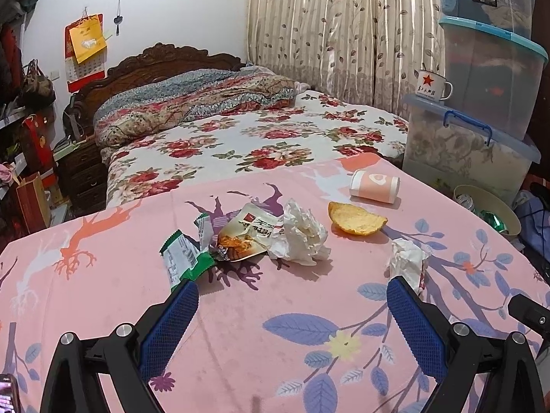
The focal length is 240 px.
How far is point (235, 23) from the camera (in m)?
1.762
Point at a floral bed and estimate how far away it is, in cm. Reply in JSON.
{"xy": [239, 147], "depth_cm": 83.9}
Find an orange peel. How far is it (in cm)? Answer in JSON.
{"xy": [356, 220], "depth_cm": 35.1}
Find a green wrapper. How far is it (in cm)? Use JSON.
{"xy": [183, 256], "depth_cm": 25.8}
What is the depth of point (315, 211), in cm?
38.9
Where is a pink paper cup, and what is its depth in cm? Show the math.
Position in the image: (374, 185)
Opposite edges: (371, 200), (377, 173)
Apparent size = sqrt((377 - 371)^2 + (200 - 173)^2) = 28 px
Real size: about 5.0 cm
Depth = focal length * real size / apparent size = 240 * 5.0 / 28 = 42.9 cm
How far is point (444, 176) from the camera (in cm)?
61.5
